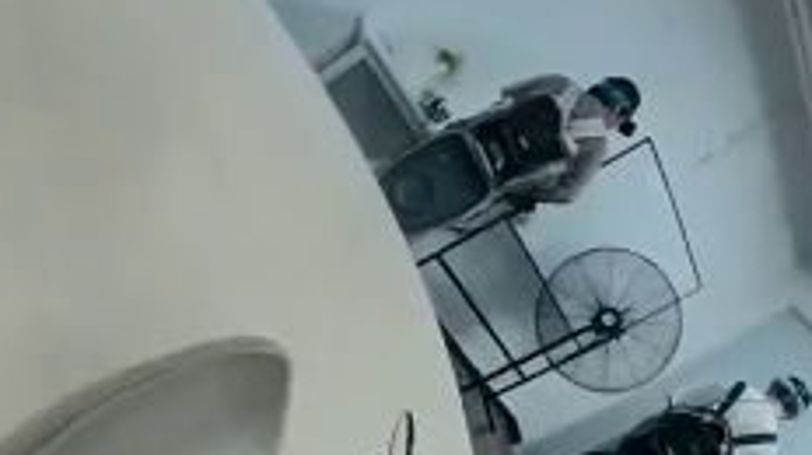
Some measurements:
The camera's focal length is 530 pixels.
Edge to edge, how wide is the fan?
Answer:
0.79 meters
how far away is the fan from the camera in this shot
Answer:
2.78 meters
